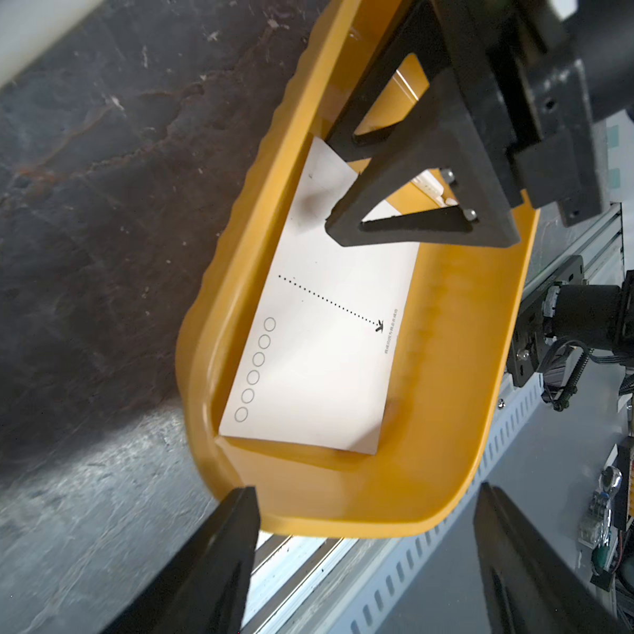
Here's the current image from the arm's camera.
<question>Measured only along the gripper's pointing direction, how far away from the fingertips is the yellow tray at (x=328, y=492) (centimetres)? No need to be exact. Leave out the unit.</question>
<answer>4</answer>
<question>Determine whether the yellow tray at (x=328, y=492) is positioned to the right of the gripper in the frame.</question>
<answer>No</answer>
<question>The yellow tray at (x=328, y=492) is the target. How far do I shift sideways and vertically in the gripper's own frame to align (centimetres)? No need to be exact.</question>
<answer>left: 1, down: 4</answer>
